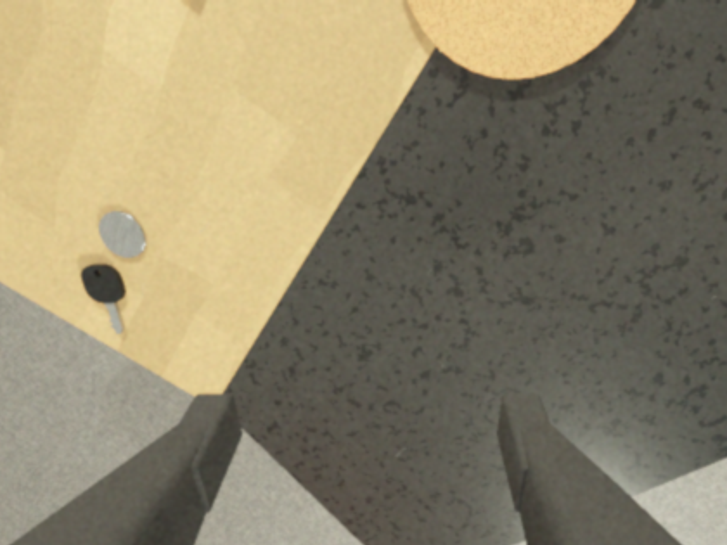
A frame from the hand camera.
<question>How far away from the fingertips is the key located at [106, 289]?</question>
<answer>194 millimetres</answer>
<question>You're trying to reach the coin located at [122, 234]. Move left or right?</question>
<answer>left</answer>
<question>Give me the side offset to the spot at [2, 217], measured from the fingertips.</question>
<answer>left 194 millimetres</answer>
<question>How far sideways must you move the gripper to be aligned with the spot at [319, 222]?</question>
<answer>left 31 millimetres</answer>
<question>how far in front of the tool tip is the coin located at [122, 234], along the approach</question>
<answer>127 millimetres</answer>
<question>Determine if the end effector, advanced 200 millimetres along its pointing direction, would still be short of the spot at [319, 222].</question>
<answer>nope</answer>
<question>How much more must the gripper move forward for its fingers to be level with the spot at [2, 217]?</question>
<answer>137 millimetres</answer>
